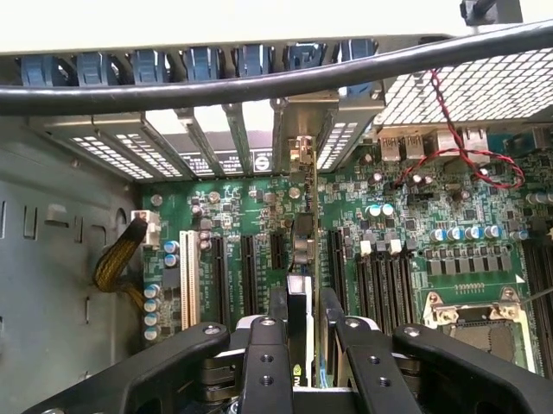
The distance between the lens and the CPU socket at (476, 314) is 23.7 centimeters.
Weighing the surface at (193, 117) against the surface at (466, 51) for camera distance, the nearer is the surface at (466, 51).
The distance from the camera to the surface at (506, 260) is 23.9 centimeters.
